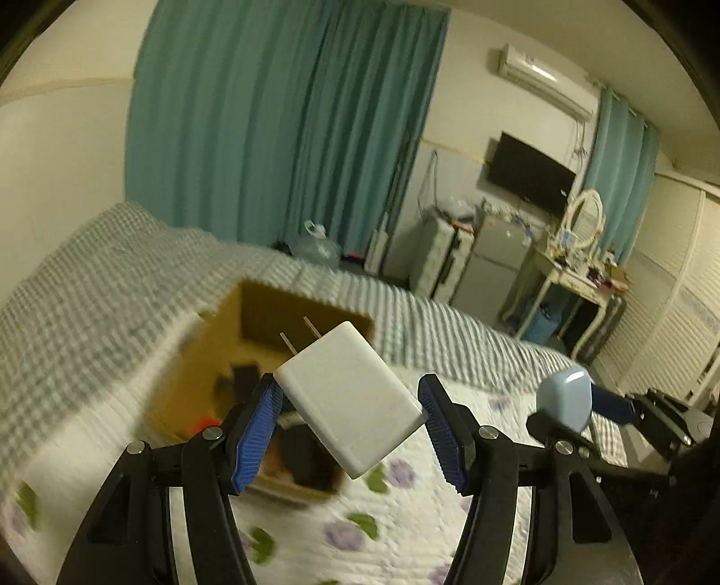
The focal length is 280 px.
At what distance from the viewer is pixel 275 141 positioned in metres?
1.567

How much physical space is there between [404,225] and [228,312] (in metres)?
1.986

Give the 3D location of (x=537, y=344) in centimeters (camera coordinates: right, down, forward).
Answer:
(149.6, 28.9, 181.0)

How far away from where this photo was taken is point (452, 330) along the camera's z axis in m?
0.521

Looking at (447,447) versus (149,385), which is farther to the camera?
(149,385)

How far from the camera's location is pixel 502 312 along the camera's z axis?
83.63 inches

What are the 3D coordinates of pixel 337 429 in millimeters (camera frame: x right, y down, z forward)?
(-4, 46, 97)

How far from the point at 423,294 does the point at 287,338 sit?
163.6cm

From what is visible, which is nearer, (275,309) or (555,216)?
(275,309)

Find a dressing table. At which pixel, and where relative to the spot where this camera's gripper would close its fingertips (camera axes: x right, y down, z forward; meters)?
[581,270], offset (1.786, -0.324, 1.423)

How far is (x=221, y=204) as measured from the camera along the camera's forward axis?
4.191ft

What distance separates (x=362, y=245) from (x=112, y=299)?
6.922ft

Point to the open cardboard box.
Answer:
(252, 323)

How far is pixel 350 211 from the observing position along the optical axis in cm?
214.8

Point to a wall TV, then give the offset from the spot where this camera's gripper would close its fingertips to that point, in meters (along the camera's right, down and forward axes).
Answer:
(531, 173), offset (1.377, -1.045, 1.433)

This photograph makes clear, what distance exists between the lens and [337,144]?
190.6 centimetres

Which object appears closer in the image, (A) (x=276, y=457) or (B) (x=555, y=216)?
(A) (x=276, y=457)

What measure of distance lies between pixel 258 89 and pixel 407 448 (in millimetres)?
1707

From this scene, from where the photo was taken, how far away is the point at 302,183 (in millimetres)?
2079

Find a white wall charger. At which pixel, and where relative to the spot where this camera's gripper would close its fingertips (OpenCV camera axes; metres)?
(348,398), offset (0.000, 0.000, -0.028)

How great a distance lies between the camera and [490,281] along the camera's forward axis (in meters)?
1.763
